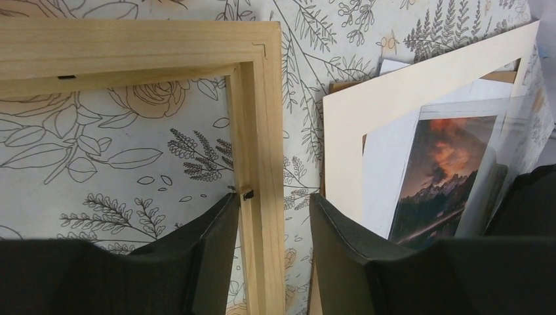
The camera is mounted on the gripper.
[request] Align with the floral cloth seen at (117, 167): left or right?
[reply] left
